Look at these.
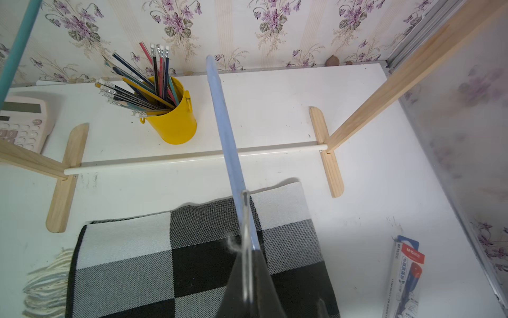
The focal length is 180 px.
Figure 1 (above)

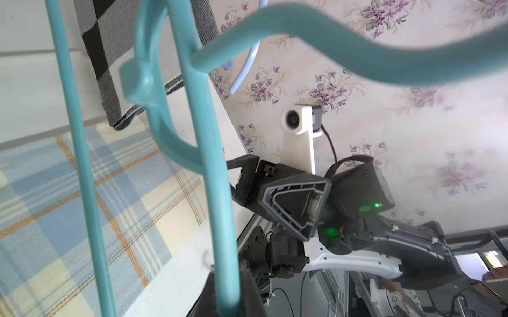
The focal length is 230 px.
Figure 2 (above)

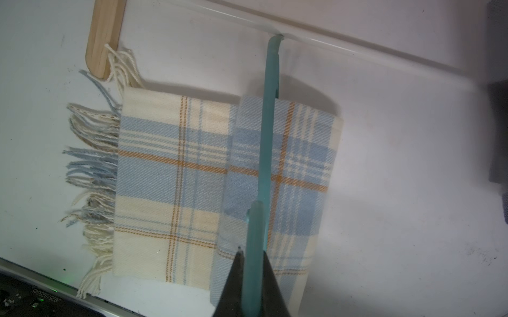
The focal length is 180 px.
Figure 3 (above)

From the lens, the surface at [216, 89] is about 10 inches away.
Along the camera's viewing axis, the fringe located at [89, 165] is 10 inches out.
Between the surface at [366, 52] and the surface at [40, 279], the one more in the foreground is the surface at [366, 52].
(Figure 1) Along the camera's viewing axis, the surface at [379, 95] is 11 inches out.
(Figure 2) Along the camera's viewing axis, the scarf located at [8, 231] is 9 inches out.
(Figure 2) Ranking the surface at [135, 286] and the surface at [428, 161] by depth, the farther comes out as the surface at [428, 161].
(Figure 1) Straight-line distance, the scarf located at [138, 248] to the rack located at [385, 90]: 19 inches.
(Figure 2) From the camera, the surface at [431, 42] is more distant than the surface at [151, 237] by 9 inches.
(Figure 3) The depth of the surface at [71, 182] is 10 inches.
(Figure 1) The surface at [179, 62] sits 20 inches from the camera.
